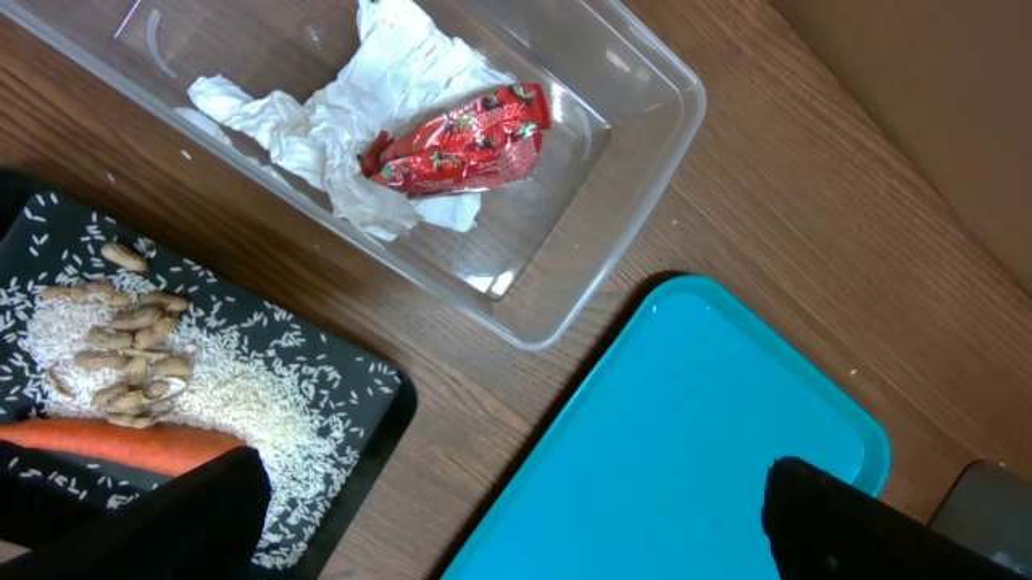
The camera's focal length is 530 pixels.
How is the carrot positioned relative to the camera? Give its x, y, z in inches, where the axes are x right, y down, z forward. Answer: (-10.0, 3.6, 12.3)
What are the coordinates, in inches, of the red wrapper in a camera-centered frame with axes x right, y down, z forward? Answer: (-1.4, -3.4, 12.0)
